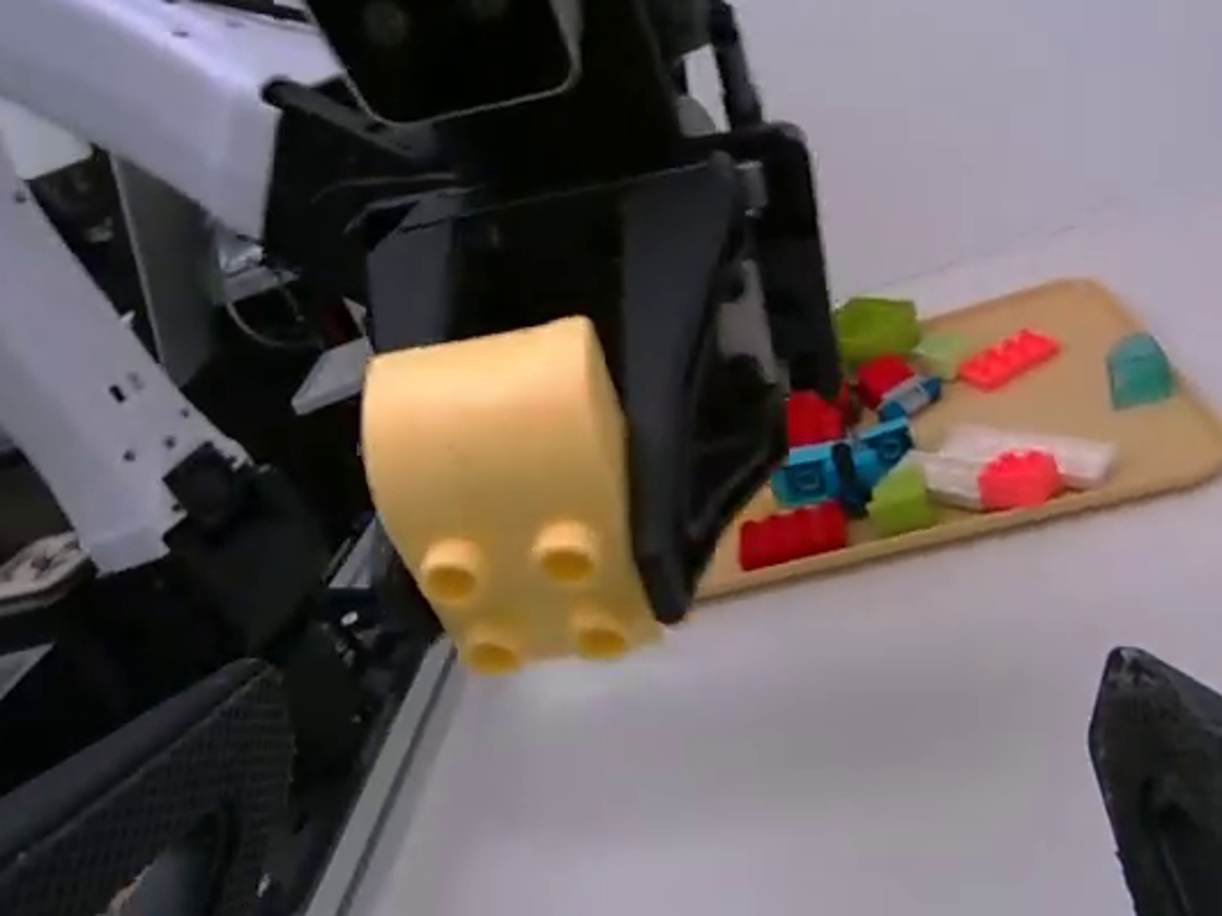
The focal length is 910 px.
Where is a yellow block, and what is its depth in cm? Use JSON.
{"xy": [491, 433], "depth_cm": 11.7}
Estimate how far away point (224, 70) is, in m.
0.266
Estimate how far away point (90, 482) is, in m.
0.376
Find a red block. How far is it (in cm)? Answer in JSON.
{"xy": [1025, 350], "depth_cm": 63.7}
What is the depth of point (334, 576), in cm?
65.3
